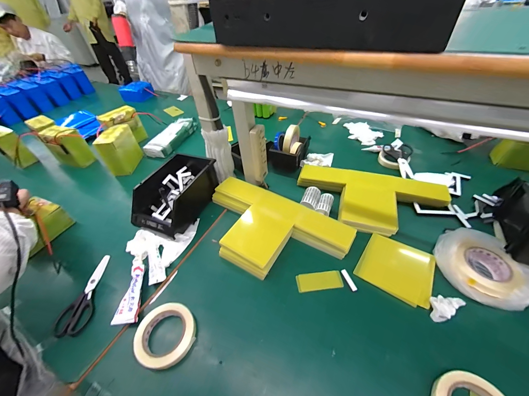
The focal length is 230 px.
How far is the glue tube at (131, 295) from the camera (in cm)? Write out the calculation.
Edges: (140, 255), (116, 325)
Real size ≈ 17.4 cm
Apparent size = sqrt((140 - 116)^2 + (325 - 255)^2) = 74 px
Depth = focal length * real size / apparent size = 230 * 17.4 / 74 = 54.1 cm
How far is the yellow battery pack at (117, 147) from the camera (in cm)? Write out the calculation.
Edges: (104, 129), (132, 173)
Real size ≈ 20.6 cm
Apparent size = sqrt((132 - 104)^2 + (173 - 129)^2) = 52 px
Depth = focal length * real size / apparent size = 230 * 20.6 / 52 = 91.1 cm
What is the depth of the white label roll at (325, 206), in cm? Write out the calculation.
Edges: (329, 193), (321, 213)
Real size ≈ 6.5 cm
Apparent size = sqrt((329 - 321)^2 + (213 - 193)^2) = 22 px
Depth = focal length * real size / apparent size = 230 * 6.5 / 22 = 68.0 cm
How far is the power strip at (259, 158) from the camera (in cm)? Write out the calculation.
Edges: (256, 124), (263, 184)
Real size ≈ 18.1 cm
Apparent size = sqrt((263 - 256)^2 + (184 - 124)^2) = 60 px
Depth = focal length * real size / apparent size = 230 * 18.1 / 60 = 69.4 cm
